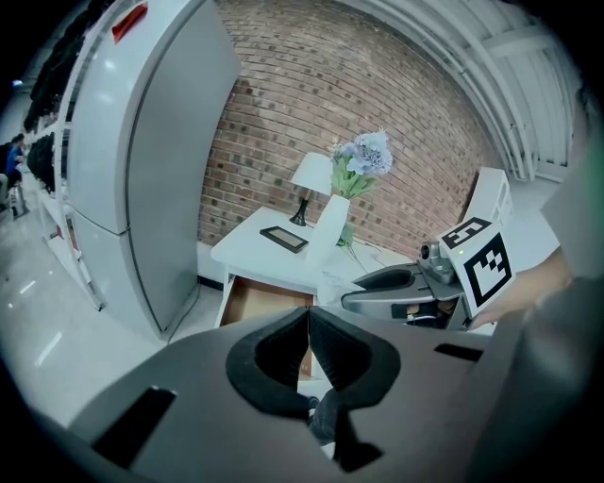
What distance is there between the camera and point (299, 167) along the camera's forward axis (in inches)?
25.27

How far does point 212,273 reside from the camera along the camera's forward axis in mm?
949

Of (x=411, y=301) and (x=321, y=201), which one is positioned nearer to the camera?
(x=411, y=301)

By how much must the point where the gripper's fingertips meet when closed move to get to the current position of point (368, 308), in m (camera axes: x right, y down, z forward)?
(0.060, 0.020, 0.026)

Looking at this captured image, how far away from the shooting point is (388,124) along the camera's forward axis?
686 millimetres

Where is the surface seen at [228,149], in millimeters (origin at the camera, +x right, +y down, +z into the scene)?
(-434, -526, 687)

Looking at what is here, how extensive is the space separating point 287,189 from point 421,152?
3.309 ft

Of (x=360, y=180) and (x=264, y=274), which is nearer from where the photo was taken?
(x=360, y=180)

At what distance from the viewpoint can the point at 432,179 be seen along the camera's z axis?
2.806 feet

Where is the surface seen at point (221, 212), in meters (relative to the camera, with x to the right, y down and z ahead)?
(-0.530, -0.178, 0.831)

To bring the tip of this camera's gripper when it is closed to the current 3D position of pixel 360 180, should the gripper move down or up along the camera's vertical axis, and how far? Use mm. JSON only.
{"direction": "up", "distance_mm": 189}

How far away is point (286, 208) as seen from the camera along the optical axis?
0.86m

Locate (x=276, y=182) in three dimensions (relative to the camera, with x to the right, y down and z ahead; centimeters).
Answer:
(-16.5, -34.1, 79.6)

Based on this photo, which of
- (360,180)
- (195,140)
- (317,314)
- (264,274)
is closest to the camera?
(317,314)

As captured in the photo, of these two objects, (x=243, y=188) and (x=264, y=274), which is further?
(x=243, y=188)

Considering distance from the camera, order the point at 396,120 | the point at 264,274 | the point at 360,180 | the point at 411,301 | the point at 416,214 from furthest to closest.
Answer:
the point at 416,214 > the point at 396,120 > the point at 264,274 > the point at 360,180 > the point at 411,301

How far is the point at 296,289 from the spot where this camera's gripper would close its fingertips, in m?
0.33

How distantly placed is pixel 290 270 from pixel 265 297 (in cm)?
23.0

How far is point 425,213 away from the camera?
0.97m

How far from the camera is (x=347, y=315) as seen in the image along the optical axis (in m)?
0.09

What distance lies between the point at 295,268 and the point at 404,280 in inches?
10.70

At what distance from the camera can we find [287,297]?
1.786 feet

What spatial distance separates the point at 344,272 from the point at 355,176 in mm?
305

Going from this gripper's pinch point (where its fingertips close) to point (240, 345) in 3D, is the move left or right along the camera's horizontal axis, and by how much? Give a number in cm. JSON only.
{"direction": "left", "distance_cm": 3.9}

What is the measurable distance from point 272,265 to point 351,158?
32.0 centimetres

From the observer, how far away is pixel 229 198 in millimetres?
804

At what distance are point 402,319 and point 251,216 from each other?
24.75 inches
